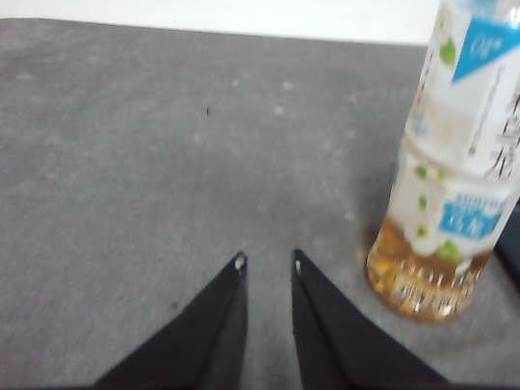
- In your own frame, how far and which ways do you need to move to touch the bottle at (492, 87), in cm? Tell me briefly.
- Looks like 9.1 centimeters right, 3.5 centimeters up and 7.7 centimeters forward.
